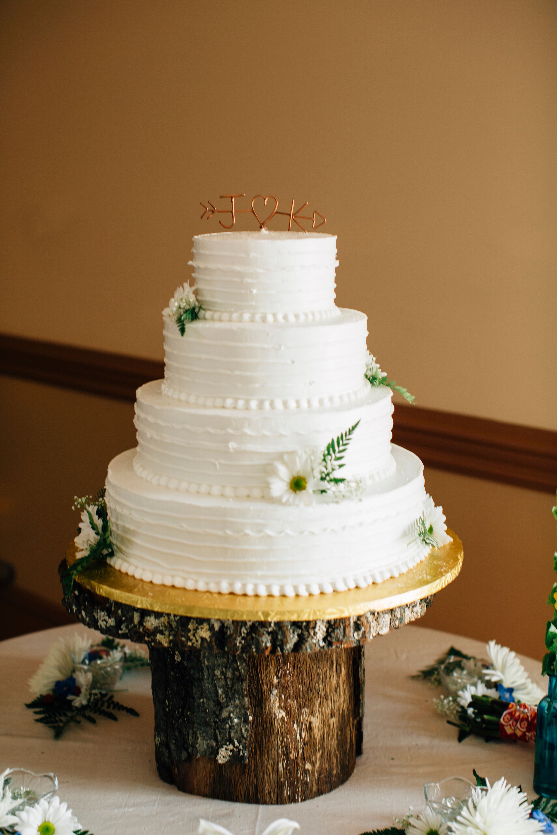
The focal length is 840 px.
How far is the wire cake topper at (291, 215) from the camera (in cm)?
207.8
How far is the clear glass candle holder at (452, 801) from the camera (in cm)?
189.1
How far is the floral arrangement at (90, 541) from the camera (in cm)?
212.5
